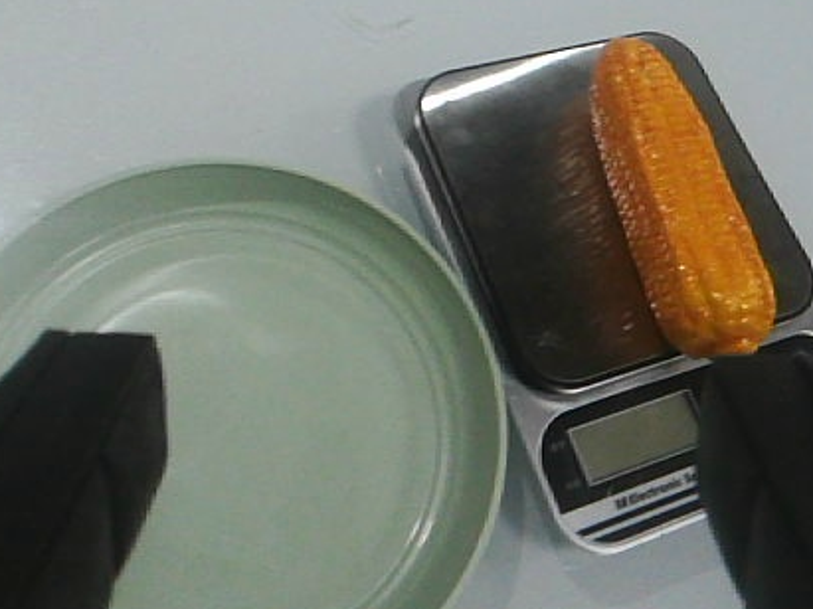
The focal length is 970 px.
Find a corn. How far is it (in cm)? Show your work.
Location: (691, 238)
Endpoints: (621, 220), (726, 178)
Size in the image = sqrt((726 - 621)^2 + (220 - 178)^2) = 113 px
Physical size ≈ 4.2 cm
Distance from the camera = focal length * physical size / size in the image = 970 * 4.2 / 113 = 36.1 cm
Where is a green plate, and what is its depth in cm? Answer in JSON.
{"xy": [321, 519], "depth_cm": 34.2}
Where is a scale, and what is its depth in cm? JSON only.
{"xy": [507, 169], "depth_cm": 39.2}
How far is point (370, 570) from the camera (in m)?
0.34
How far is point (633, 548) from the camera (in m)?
0.37
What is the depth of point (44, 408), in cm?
9.3
